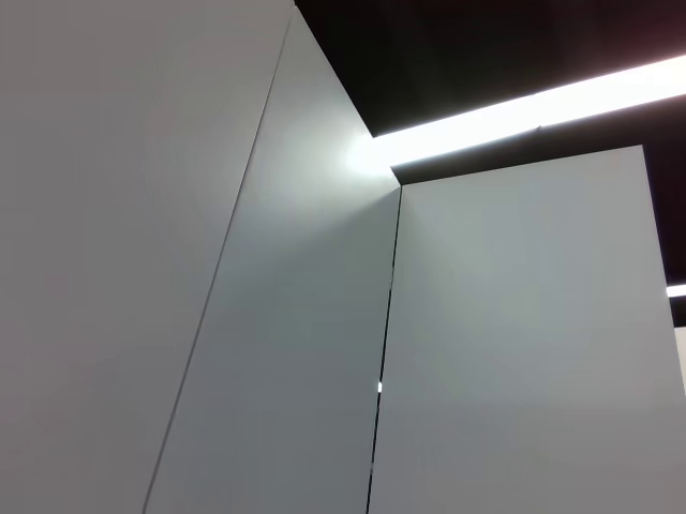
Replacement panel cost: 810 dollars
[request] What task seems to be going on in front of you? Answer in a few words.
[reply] No clear task visible
[request] Measure how far the spot at pixel x=257, y=82 and the bright ceiling strip @ x=536, y=107 are from each other. Measure in cm. Digits only.
[reply] 242
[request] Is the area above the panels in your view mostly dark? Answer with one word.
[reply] Yes
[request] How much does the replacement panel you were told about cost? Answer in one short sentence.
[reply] The replacement panel costs 810 dollars.
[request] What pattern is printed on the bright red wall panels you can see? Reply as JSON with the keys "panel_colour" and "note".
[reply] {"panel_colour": "grey-white", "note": "The panels are not bright red; they are plain grey-white with no printed pattern."}
